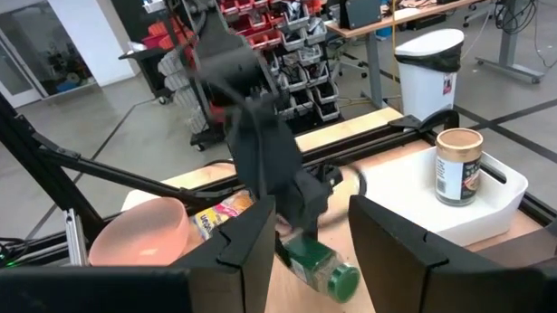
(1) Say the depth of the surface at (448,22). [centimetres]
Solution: Estimated at 377.1 cm.
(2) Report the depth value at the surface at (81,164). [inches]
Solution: The surface at (81,164) sits about 21.0 in away.
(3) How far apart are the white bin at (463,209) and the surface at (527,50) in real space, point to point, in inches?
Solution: Looks like 129.1 in.
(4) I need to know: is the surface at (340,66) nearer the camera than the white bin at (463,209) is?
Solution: no
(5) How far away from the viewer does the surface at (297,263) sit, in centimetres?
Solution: It's about 37.0 cm away.
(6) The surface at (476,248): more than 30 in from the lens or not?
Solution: no
